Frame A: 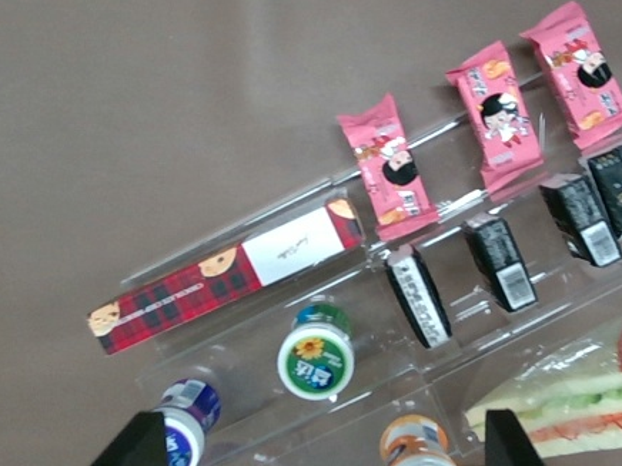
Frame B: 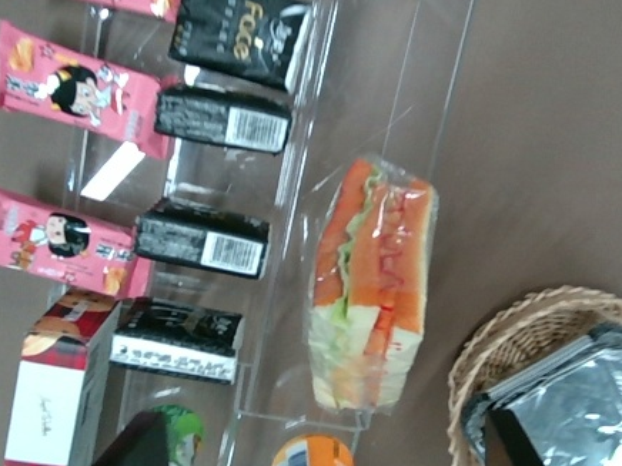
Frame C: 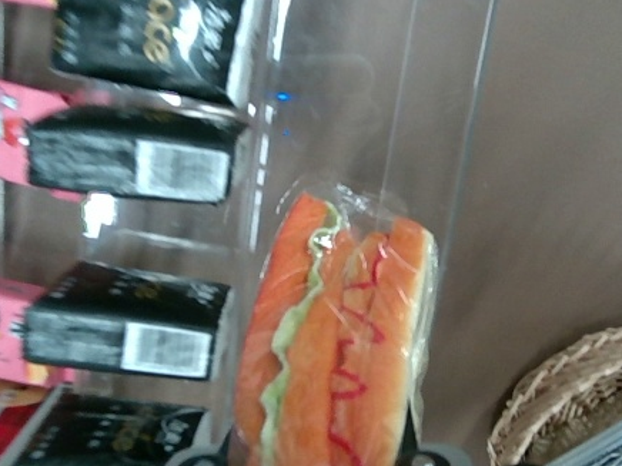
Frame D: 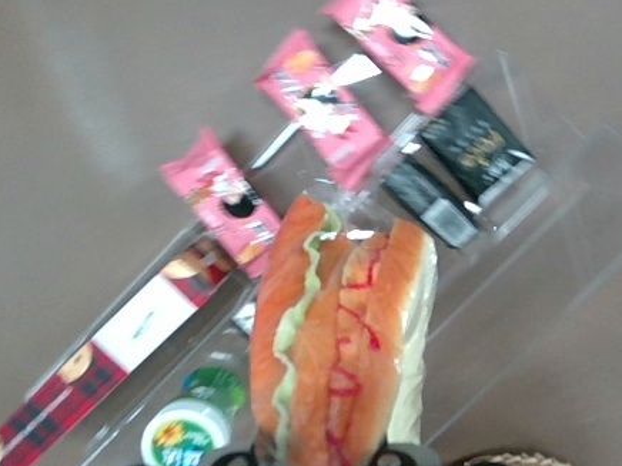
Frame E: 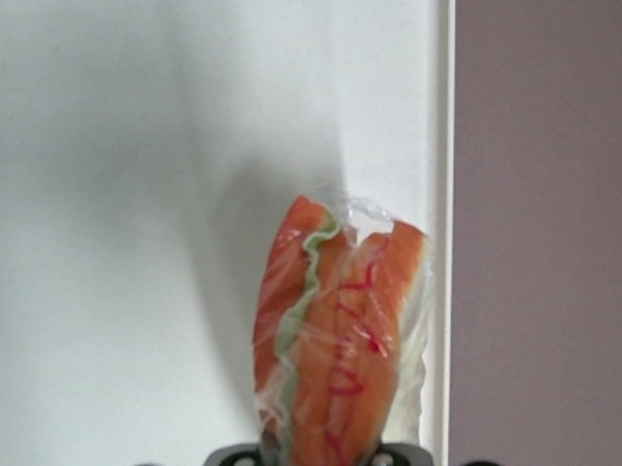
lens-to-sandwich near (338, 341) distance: 14 centimetres
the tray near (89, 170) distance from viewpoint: 25 centimetres
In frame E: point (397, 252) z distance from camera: 16 centimetres
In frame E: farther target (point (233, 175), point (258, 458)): point (233, 175)
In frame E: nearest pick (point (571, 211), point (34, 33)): point (34, 33)
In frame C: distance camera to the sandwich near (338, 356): 13 centimetres
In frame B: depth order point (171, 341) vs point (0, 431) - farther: point (0, 431)
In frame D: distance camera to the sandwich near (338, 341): 13 centimetres
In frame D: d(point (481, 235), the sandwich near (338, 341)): 40 centimetres
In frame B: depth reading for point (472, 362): 44 centimetres
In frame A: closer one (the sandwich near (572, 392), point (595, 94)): the sandwich near (572, 392)
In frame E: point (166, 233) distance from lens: 26 centimetres
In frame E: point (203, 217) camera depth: 26 centimetres
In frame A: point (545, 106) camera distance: 52 centimetres
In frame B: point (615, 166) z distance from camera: 46 centimetres
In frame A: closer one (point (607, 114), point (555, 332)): point (607, 114)
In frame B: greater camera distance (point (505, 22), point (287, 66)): point (505, 22)
